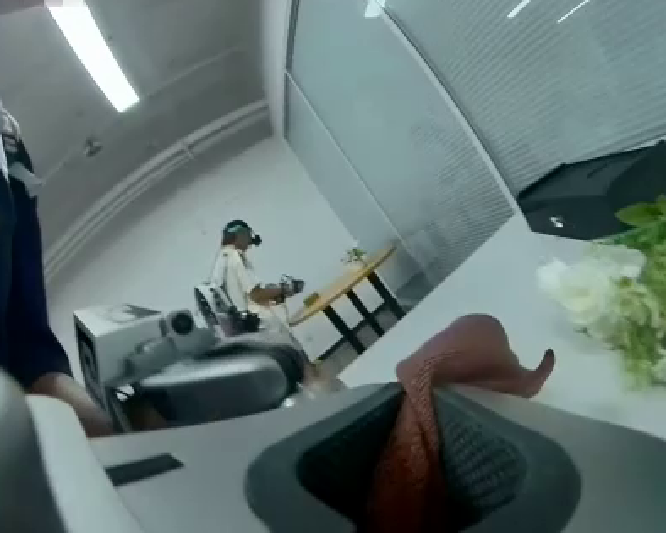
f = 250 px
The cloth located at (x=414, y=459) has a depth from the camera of 8.2cm.
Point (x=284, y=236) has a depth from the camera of 295.4cm.
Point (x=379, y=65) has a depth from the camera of 101.5cm.
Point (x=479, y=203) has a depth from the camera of 99.6cm.
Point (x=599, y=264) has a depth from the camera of 9.8cm.
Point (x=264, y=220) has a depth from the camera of 296.3cm.
